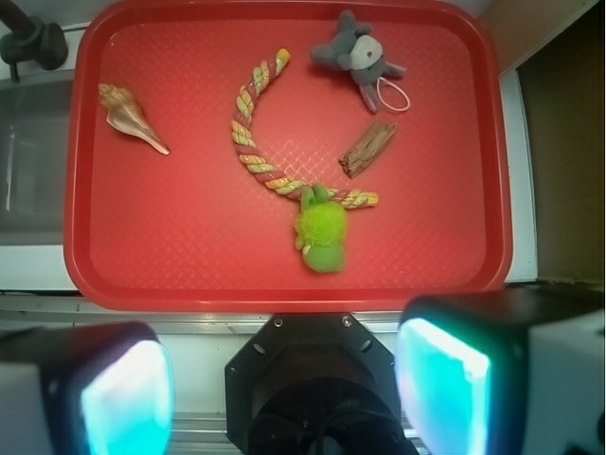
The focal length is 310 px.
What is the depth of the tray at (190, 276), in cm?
28.7
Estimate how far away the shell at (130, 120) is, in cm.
26.9
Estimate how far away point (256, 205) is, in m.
0.28
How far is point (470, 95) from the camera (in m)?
0.29
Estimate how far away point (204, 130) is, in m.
0.29
